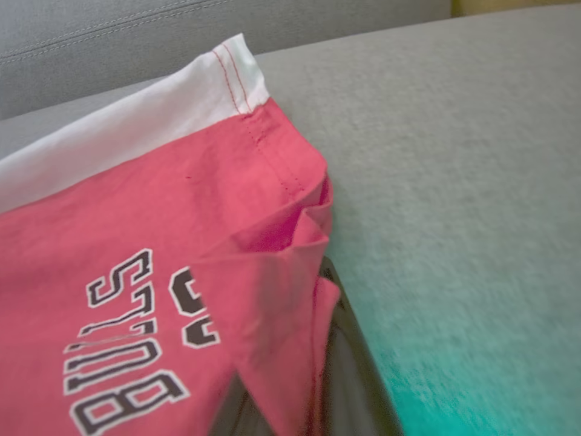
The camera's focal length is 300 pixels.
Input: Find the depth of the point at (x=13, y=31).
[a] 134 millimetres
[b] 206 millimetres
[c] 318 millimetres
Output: [c] 318 millimetres
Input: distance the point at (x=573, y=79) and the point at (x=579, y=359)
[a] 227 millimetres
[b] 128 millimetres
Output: [b] 128 millimetres
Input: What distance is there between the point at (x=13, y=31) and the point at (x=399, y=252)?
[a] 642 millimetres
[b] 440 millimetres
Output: [b] 440 millimetres
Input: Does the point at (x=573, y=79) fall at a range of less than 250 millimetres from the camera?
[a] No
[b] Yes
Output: [b] Yes
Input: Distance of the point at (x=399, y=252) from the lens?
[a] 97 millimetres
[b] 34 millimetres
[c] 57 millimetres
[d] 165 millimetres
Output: [a] 97 millimetres
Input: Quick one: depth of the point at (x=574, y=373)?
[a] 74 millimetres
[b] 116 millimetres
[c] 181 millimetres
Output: [a] 74 millimetres
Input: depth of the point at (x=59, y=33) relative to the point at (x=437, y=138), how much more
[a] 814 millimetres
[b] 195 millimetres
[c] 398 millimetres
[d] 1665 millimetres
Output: [b] 195 millimetres
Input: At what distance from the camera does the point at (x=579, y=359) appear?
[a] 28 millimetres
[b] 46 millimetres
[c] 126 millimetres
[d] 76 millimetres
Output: [d] 76 millimetres
